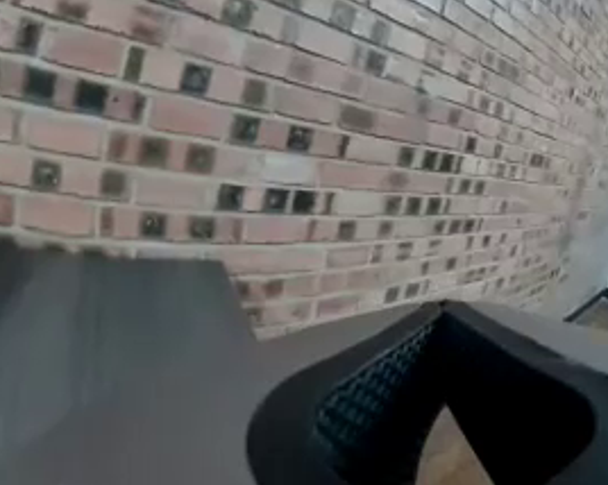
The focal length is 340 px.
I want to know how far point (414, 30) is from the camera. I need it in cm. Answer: The depth is 60 cm.
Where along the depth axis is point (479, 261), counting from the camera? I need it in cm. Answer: 106 cm from the camera.
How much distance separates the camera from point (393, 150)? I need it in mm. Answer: I'd say 718 mm.
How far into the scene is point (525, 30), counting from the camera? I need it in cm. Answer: That's 71 cm.
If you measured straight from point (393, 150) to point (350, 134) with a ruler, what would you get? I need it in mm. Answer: Best guess: 119 mm.
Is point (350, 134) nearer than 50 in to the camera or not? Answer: yes
